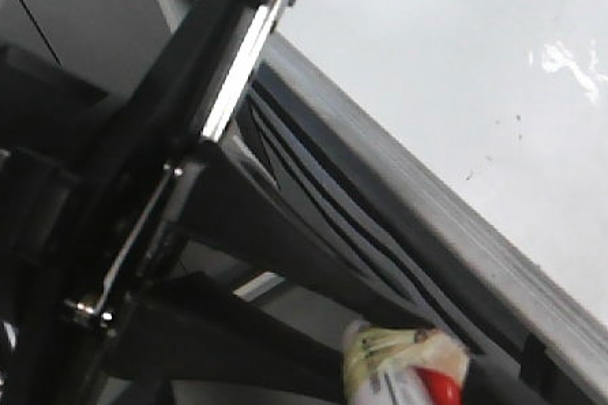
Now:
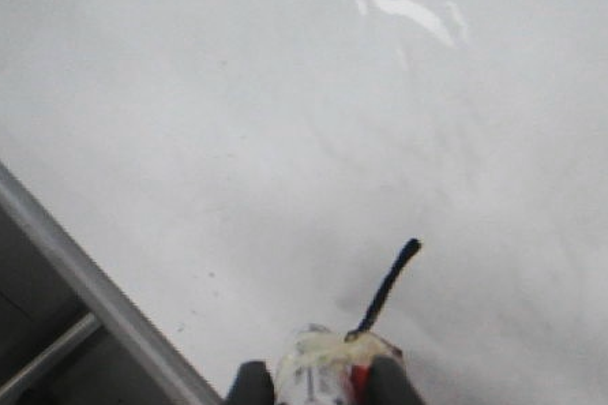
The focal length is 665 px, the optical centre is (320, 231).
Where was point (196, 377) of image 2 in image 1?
[478, 218]
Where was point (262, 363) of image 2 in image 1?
on the gripper
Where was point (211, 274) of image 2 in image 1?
[516, 114]
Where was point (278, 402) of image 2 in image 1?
on the gripper
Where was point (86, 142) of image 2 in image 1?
[389, 7]
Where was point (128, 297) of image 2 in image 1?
[409, 150]
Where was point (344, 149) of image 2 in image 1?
out of view
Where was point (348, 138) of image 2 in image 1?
out of view
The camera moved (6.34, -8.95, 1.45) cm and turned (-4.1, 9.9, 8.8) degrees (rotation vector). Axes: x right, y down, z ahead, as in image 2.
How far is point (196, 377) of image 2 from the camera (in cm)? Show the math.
Same point in image 1: (478, 218)
Lens distortion: small
Without the rotation = (478, 218) rotated by (4.1, -9.9, -8.8) degrees = (354, 156)
Parallax in y = 156 - 377 = -221 px
Pixels from centre = 156 - 231 = -75 px
Depth = (focal length · move down - pixels from centre · move ahead) / parallax = (665 · (-8.95) - (-75) · 1.45) / (-221) = (-5951.75 - (-108.75)) / (-221) = -5843 / (-221) = 26.4 cm
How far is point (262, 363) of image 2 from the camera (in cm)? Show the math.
Same point in image 1: it moves with the camera, so can't triangulate
Depth ≈ 11.6 cm
